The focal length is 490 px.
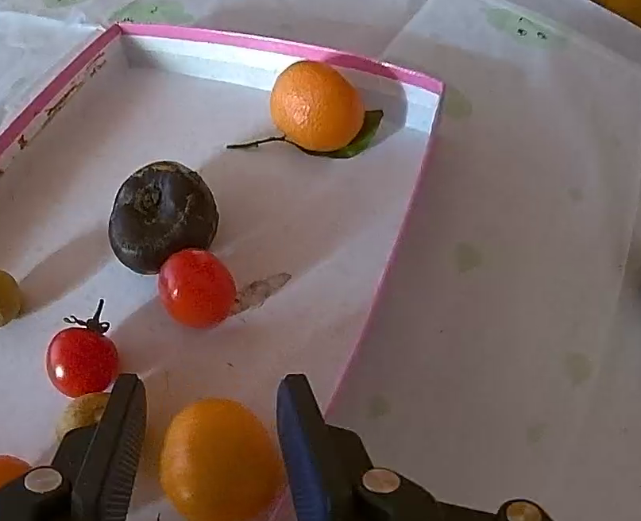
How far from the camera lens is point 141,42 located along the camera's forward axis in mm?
243

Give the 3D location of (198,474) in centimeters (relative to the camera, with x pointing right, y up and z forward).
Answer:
(-3.1, -5.9, 12.1)

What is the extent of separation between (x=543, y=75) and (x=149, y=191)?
0.765ft

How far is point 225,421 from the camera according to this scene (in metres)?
0.128

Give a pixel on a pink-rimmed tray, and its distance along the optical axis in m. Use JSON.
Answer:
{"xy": [339, 233], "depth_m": 0.196}

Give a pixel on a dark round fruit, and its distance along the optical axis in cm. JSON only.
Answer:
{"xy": [162, 216], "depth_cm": 17.2}

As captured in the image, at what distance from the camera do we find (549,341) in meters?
0.178

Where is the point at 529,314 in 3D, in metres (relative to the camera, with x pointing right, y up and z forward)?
(0.085, -0.021, 0.183)

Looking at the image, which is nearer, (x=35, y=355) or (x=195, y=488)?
(x=195, y=488)

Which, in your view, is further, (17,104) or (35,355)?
(17,104)

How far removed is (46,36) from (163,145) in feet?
0.594

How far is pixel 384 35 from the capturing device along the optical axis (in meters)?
0.273

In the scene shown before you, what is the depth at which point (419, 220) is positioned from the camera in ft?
0.668

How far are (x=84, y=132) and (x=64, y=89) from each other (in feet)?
0.087

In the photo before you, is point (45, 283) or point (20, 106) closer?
point (45, 283)

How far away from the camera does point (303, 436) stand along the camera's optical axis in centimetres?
9.5

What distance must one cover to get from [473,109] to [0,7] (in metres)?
0.411

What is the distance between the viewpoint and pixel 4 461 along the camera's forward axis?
0.393 feet

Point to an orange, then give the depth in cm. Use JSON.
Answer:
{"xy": [218, 464], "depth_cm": 12.1}

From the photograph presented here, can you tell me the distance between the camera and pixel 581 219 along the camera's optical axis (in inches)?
8.13
